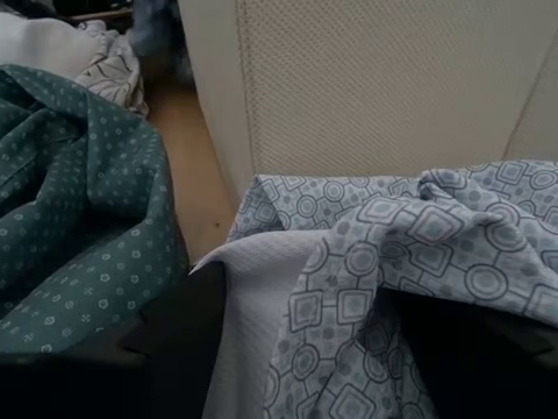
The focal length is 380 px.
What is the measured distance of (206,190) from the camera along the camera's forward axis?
311 mm

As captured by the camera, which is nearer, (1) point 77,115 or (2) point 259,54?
(2) point 259,54

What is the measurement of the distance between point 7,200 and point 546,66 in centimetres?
27.2

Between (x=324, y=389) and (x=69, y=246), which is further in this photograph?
(x=69, y=246)

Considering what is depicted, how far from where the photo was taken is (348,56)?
0.157 meters

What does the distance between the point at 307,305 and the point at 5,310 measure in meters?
0.157

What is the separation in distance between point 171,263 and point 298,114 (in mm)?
88

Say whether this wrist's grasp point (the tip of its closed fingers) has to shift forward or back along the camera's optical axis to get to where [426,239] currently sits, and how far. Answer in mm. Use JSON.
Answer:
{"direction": "back", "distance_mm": 38}

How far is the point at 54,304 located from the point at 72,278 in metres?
0.013

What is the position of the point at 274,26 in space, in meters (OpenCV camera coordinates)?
(-0.002, -0.069, 0.142)

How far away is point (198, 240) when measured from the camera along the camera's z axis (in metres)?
0.271

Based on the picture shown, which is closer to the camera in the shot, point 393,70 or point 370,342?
point 370,342

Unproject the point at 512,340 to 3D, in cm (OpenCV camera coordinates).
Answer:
(3.9, 2.2, 6.2)

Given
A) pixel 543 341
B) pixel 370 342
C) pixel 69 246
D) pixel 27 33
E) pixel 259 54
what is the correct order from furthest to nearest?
pixel 27 33
pixel 69 246
pixel 259 54
pixel 370 342
pixel 543 341

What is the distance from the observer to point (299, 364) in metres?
0.076

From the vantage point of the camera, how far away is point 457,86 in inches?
6.99

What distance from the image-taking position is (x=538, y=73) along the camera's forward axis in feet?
0.595

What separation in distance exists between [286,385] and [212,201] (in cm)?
23.4

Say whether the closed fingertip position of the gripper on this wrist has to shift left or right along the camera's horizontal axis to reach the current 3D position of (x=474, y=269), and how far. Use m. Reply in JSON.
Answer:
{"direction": "right", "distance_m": 0.027}

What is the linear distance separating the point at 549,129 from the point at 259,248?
19.7 cm

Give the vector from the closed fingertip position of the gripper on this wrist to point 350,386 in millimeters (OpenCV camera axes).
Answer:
(5, 19, -29)

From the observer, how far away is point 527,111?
196 mm

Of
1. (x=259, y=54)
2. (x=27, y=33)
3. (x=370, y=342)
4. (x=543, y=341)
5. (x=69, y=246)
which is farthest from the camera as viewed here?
(x=27, y=33)

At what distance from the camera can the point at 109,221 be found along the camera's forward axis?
0.229 metres

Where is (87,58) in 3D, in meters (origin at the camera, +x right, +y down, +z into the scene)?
(-0.209, -0.164, 0.406)

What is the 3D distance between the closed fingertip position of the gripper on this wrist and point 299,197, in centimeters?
3.0

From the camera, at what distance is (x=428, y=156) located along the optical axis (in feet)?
0.664
